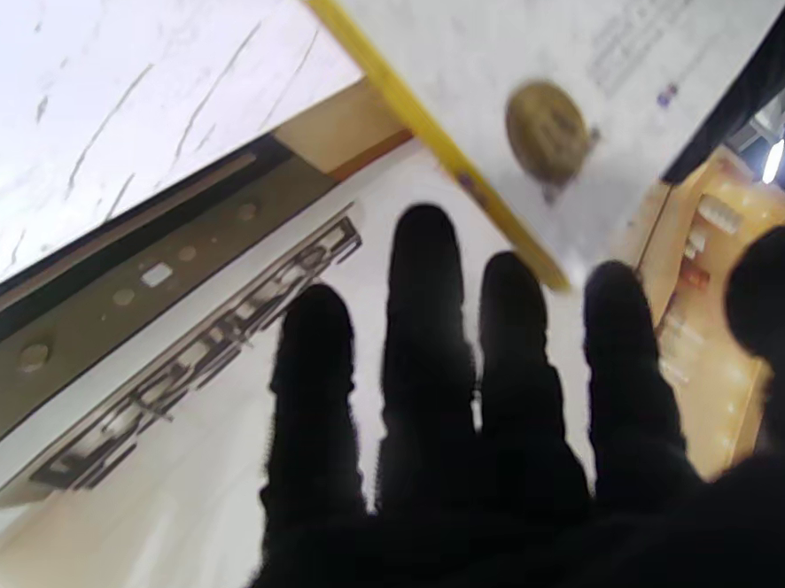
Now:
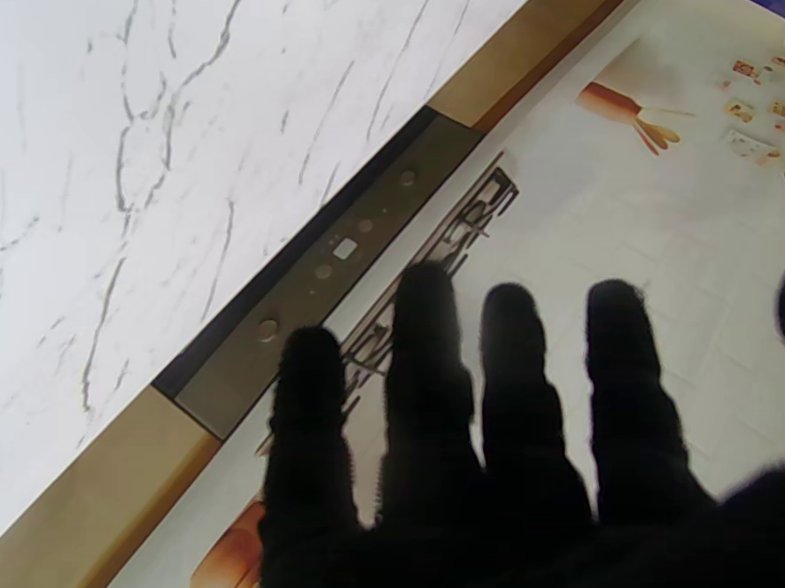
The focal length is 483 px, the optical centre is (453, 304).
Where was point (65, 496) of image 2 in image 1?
out of view
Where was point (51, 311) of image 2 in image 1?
out of view
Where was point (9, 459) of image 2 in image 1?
out of view
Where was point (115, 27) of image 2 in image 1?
out of view
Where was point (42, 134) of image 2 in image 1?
out of view
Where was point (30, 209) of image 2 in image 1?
out of view
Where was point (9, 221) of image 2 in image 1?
out of view
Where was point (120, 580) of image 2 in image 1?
out of view
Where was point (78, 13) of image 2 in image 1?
out of view
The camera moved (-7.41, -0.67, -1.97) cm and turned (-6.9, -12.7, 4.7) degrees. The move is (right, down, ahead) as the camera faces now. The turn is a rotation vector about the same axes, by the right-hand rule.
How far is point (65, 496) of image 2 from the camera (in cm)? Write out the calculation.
Same point in image 1: out of view, so can't triangulate
Estimated depth ≈ 43.5 cm
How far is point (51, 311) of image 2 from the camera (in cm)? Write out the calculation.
Same point in image 1: out of view, so can't triangulate
Estimated depth ≈ 26.0 cm
